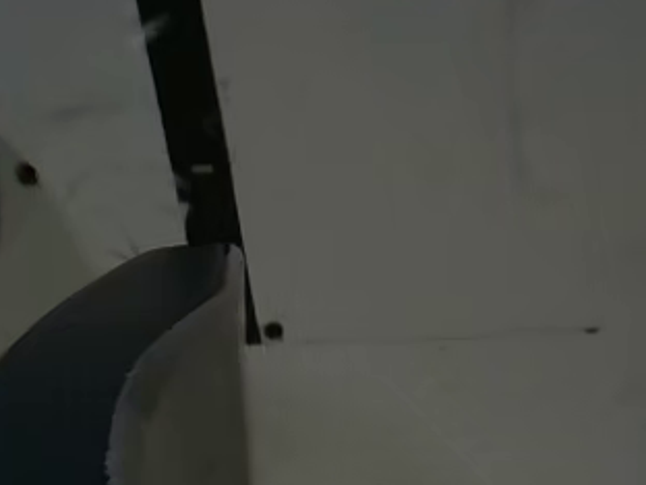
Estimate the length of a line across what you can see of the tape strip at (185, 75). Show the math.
Physical size ≈ 1.9 cm
Edges: (156, 82), (213, 70)
Size in pixels = √((213 − 156)² + (82 − 70)²) = 58 px
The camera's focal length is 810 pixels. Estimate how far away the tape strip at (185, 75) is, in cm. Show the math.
Depth = focal length × physical size ÷ size in pixels = 810 × 1.9 ÷ 58 = 26.5 cm
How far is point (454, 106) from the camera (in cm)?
25.0
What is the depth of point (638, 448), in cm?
29.9
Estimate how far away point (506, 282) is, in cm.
27.5
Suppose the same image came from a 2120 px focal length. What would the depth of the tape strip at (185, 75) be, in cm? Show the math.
Depth = focal length × physical size ÷ size in pixels = 2120 × 1.9 ÷ 58 = 69.4 cm
